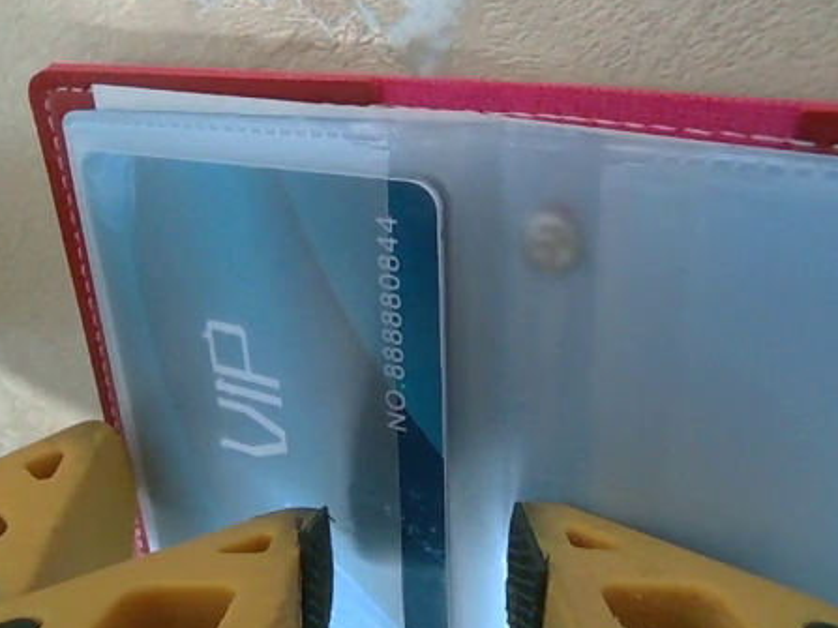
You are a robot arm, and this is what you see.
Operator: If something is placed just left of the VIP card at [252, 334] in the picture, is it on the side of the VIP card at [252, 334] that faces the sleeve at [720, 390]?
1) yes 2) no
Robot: 2
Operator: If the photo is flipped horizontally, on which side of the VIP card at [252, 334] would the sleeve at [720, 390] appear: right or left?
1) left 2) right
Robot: 1
